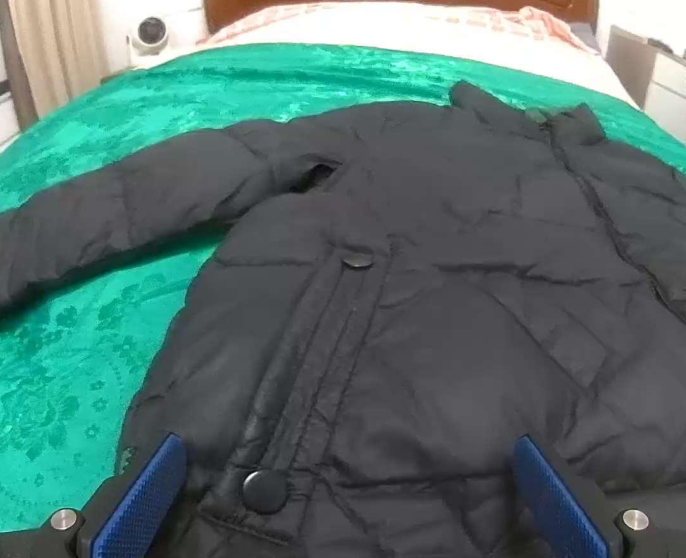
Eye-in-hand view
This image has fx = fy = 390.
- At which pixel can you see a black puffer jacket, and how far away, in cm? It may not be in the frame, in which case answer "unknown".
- (414,296), 17.3 cm
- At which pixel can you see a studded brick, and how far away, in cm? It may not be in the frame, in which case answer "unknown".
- unknown
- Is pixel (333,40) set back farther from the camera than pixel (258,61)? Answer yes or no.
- yes
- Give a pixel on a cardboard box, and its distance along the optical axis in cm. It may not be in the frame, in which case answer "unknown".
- unknown
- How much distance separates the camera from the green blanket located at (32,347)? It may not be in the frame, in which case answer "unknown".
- 18.5 cm
